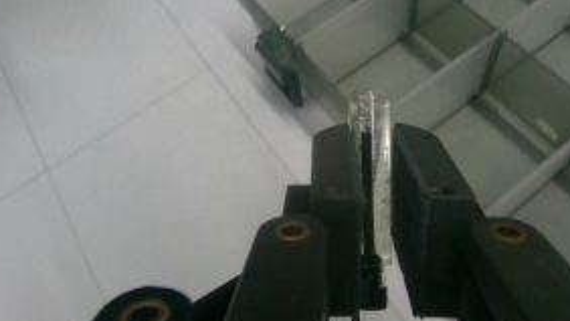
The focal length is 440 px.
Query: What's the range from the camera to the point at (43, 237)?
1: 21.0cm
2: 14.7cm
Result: 1: 21.0cm
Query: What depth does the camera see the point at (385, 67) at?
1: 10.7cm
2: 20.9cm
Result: 2: 20.9cm
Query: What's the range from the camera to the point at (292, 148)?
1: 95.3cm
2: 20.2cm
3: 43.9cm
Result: 2: 20.2cm
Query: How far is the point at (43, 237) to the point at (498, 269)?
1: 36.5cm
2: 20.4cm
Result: 2: 20.4cm
